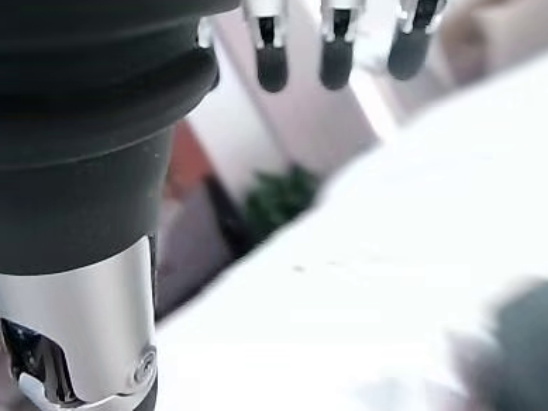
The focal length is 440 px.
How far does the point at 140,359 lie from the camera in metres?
0.103

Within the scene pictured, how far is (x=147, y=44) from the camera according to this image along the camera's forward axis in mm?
65

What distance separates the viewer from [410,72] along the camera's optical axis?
0.165 m

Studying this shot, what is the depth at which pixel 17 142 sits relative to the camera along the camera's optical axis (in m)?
0.060

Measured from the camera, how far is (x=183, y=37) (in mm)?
70

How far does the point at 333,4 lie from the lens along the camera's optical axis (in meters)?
0.147

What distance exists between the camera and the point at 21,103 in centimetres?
6.0

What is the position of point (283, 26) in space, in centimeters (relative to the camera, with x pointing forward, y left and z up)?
(15.0, -0.4, 6.1)

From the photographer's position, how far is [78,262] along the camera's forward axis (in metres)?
0.081

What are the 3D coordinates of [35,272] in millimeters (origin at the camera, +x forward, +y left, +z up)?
(83, 44, -12)

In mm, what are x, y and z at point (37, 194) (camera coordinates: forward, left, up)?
(72, 39, 2)

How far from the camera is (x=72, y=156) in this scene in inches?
2.54
